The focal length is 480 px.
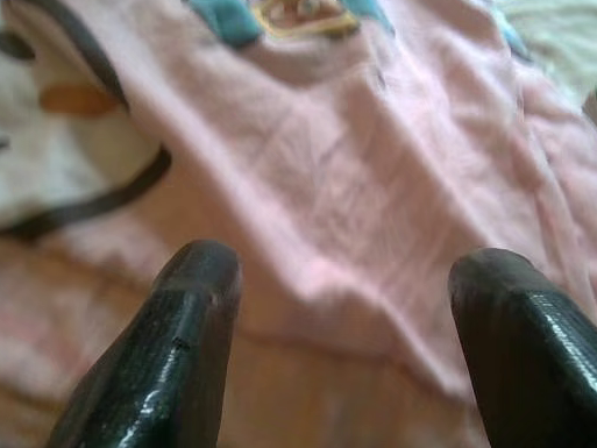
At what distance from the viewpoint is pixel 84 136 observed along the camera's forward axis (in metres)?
0.197

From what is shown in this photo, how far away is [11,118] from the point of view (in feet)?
0.640

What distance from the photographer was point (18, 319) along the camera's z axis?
0.163m

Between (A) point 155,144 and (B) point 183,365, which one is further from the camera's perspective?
(A) point 155,144

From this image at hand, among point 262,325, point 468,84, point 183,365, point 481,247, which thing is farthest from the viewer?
point 468,84

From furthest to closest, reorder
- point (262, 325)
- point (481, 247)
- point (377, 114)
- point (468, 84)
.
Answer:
point (468, 84) > point (377, 114) > point (481, 247) > point (262, 325)

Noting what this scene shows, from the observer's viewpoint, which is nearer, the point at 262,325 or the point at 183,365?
the point at 183,365

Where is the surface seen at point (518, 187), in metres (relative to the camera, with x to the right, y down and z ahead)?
(0.103, -0.017, 0.217)

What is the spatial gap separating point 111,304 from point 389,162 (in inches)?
5.25

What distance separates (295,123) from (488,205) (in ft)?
0.316

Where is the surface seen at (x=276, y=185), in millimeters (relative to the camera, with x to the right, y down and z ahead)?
(-10, -16, 204)

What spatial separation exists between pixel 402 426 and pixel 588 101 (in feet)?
0.741

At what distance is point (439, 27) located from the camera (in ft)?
1.003

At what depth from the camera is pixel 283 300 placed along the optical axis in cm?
17.5

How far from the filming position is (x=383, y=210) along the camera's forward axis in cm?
20.7

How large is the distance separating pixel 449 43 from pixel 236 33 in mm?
137

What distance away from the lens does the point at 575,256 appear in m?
0.196

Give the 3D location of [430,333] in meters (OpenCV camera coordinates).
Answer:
(0.051, 0.043, 0.181)

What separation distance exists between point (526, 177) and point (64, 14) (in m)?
0.221

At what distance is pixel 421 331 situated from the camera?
18.1 cm

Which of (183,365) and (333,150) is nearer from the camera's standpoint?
(183,365)

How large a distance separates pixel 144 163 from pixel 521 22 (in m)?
0.311

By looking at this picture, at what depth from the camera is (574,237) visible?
0.660 ft
